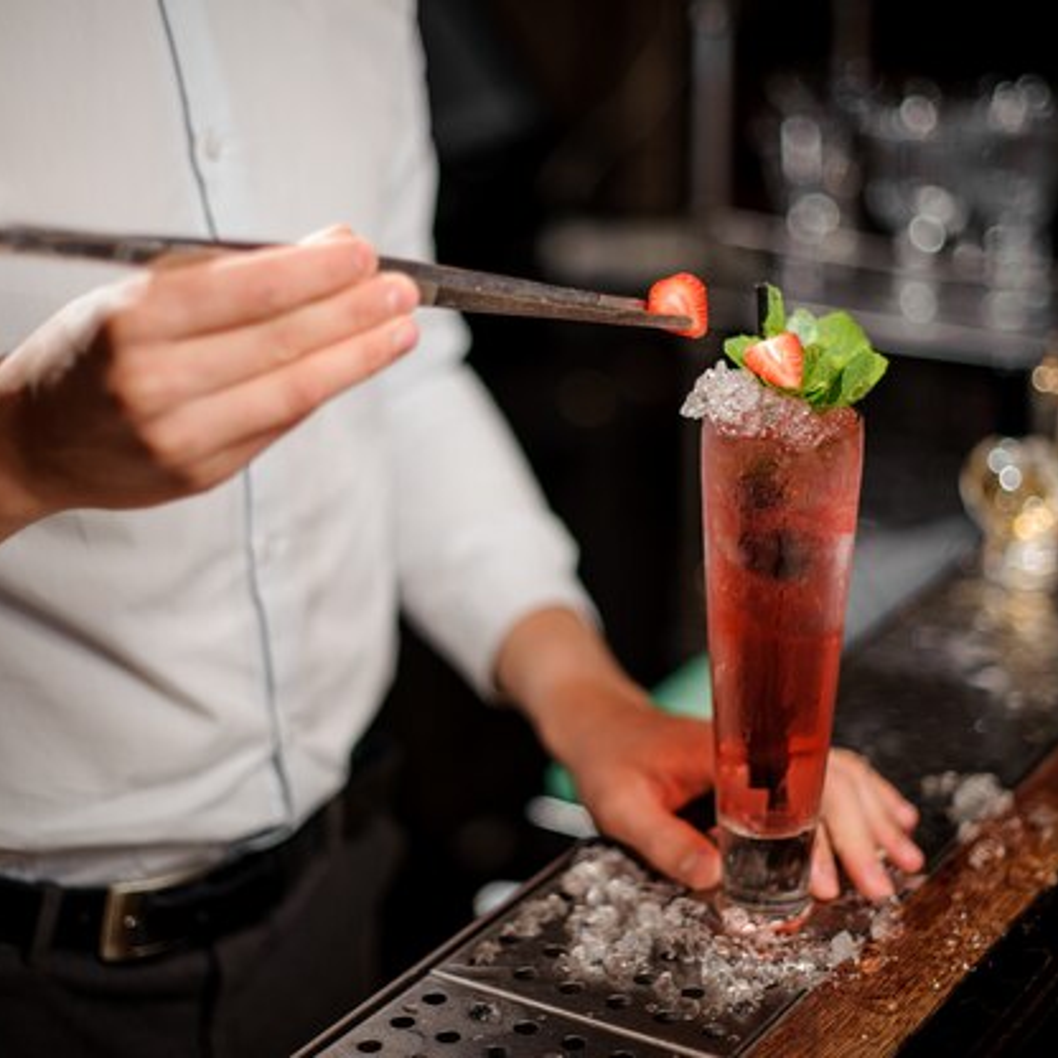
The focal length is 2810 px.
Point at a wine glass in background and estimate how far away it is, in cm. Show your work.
Position in the image: (1013, 194)
Edge pixels: (1010, 80), (1016, 326)
Size in pixels = sqrt((1016 - 1010)^2 + (326 - 80)^2) = 246 px
Actual size: about 20.8 cm
Depth = focal length * actual size / size in pixels = 2810 * 20.8 / 246 = 237.6 cm
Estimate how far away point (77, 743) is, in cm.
127.2
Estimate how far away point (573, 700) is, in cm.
132.7
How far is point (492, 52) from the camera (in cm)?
285.9
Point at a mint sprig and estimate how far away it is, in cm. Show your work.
Position in the image: (825, 352)
Edge pixels: (764, 324), (876, 382)
Size in pixels = sqrt((876 - 764)^2 + (382 - 324)^2) = 126 px
Actual size: about 4.9 cm
Depth = focal length * actual size / size in pixels = 2810 * 4.9 / 126 = 109.3 cm
